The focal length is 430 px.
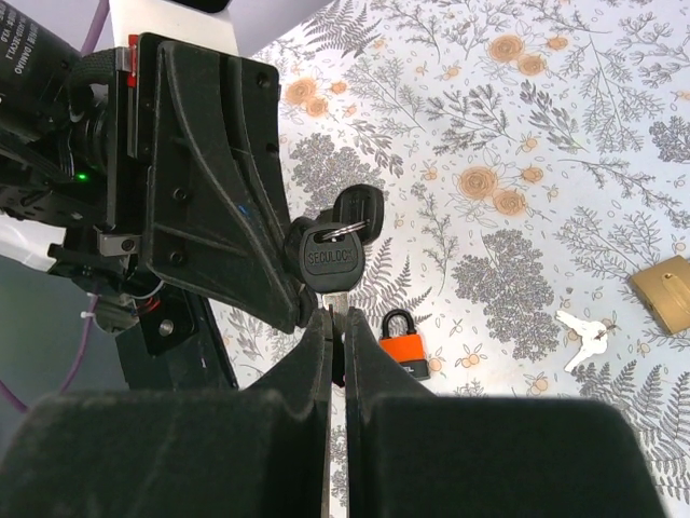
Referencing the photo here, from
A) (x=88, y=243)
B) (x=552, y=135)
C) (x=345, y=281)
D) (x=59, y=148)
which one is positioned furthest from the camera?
(x=552, y=135)

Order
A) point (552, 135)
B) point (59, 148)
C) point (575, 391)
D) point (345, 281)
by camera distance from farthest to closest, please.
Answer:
point (552, 135) → point (575, 391) → point (59, 148) → point (345, 281)

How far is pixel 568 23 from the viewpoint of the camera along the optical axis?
486 millimetres

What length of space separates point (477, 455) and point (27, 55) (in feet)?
0.829

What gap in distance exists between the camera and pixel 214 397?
0.113 ft

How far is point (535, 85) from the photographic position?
0.472m

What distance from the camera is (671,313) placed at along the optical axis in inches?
13.73

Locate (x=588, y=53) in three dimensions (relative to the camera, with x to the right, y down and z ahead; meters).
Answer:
(0.270, -0.234, 0.466)

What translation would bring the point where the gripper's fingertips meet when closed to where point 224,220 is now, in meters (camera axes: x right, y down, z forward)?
(-0.048, -0.037, 0.024)

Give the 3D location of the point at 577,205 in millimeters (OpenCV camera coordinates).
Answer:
(229, -57, 415)

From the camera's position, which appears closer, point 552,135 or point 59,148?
point 59,148

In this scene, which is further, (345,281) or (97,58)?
(97,58)

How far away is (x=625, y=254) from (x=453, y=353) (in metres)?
0.183

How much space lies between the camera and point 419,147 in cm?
49.2

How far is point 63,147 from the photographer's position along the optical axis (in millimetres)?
234

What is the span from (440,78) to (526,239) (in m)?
0.232

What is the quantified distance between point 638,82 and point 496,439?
0.540 metres

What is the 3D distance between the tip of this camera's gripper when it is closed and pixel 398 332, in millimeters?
288

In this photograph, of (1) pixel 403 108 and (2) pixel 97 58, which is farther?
(1) pixel 403 108

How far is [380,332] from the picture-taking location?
43.3 centimetres

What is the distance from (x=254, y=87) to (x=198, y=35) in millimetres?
33

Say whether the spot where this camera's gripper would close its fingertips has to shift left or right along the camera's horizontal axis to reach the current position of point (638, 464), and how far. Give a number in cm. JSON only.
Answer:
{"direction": "right", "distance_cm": 2.4}

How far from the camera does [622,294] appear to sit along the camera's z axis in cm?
37.7

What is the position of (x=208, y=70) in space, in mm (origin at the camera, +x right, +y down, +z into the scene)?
(-56, -79, 171)

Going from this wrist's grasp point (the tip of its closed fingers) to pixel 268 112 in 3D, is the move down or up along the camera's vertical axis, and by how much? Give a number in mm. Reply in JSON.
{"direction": "up", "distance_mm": 88}

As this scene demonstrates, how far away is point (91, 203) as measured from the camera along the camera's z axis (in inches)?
10.56

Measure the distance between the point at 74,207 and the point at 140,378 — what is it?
0.298m
